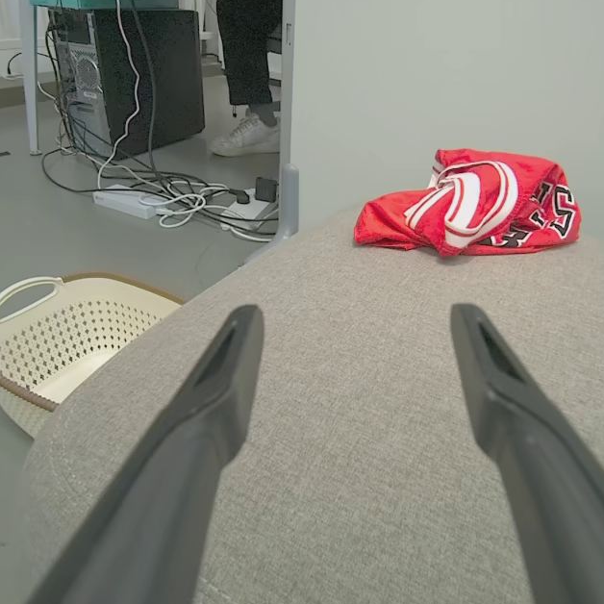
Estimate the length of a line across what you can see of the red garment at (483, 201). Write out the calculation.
Actual size ≈ 21.0 cm
Endpoints: (364, 206), (573, 198)
Size in the image = √((573 − 364)² + (206 − 198)²) = 209 px
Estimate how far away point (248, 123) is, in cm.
188.6
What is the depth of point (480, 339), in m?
0.09
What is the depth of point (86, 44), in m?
1.48
